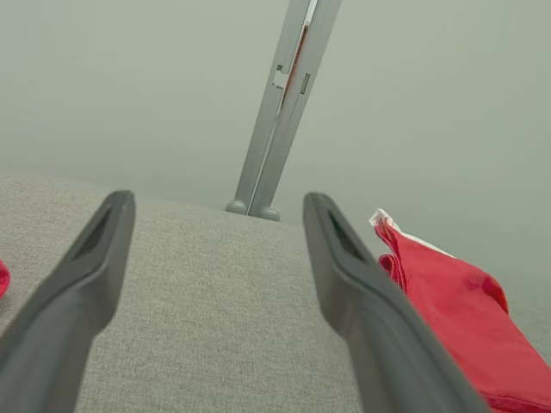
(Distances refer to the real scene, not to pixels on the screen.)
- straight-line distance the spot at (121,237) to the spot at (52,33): 689 millimeters
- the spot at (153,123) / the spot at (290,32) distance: 277 millimeters
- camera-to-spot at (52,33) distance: 622 millimeters
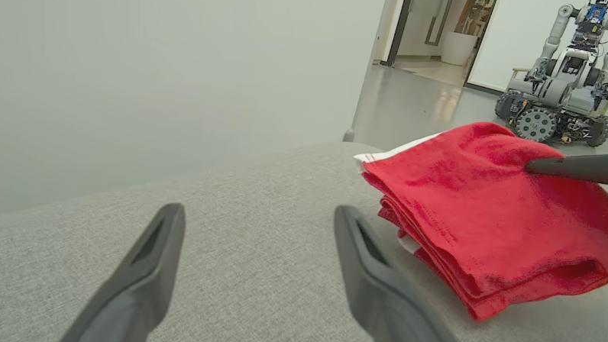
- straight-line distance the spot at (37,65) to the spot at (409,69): 4294 millimeters
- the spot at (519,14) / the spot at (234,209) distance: 4222 millimeters
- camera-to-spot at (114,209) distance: 323 millimeters
